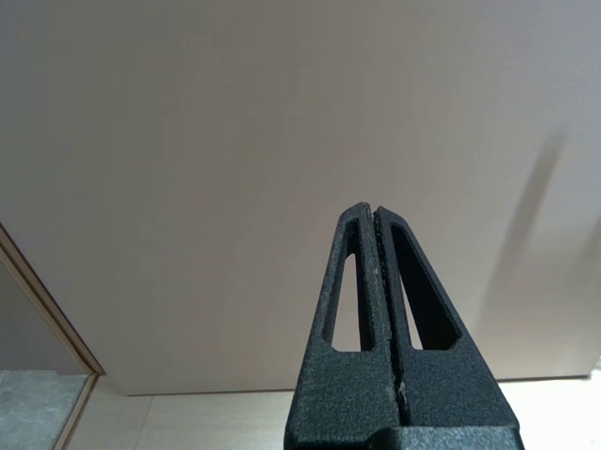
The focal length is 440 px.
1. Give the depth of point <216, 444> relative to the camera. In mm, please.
Around 830 mm.
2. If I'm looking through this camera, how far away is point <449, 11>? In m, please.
Around 0.434 m.
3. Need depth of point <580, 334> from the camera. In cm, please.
Around 75.2 cm.
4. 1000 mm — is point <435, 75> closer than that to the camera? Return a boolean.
True
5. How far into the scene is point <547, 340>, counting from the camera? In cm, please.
Around 76.2 cm.
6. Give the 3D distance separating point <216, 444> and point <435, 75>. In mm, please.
Around 746 mm.
